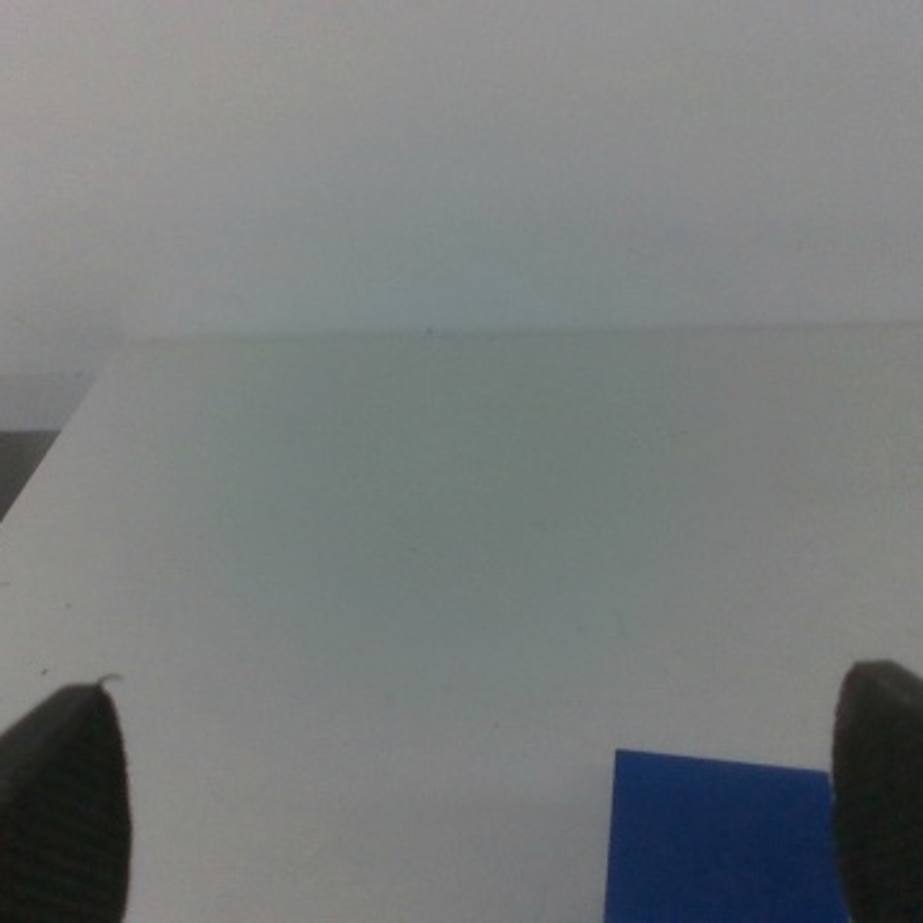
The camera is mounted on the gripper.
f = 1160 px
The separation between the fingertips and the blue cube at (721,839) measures 16.7 centimeters.
